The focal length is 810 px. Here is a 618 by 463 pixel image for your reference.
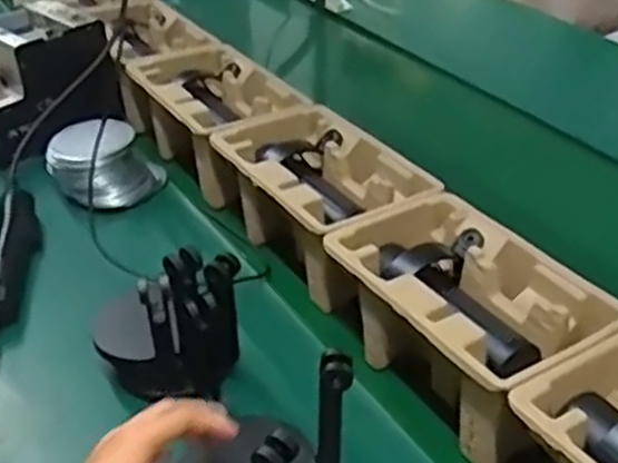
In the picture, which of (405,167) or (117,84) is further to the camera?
(117,84)

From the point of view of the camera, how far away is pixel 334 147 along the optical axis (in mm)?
850

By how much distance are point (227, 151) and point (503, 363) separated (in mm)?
376

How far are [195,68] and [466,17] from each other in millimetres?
827

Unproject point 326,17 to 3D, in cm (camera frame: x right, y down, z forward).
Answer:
(3.4, -41.2, 154.8)

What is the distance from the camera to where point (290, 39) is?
6.185ft

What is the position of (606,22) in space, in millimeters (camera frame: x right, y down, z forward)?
(971, -682, 2608)

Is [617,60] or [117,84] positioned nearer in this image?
[117,84]

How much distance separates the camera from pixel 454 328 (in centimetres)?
59.5

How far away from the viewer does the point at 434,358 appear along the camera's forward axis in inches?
27.75

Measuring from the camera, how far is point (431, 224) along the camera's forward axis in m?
0.747

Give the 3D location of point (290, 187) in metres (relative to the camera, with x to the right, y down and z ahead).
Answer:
(-0.018, -0.042, 0.762)

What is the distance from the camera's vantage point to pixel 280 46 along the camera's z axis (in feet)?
6.226

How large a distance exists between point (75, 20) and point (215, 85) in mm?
198

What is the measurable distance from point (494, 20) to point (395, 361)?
110.6 centimetres

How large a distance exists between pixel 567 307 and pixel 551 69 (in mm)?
1011

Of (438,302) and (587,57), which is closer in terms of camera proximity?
(438,302)

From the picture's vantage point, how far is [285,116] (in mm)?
909

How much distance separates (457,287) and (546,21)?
1018 mm

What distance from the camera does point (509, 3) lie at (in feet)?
5.225

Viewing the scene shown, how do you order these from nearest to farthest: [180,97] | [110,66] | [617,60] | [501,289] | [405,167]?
[501,289] → [405,167] → [180,97] → [110,66] → [617,60]

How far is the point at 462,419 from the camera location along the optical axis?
61.1 centimetres

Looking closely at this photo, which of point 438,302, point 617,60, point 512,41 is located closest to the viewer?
point 438,302
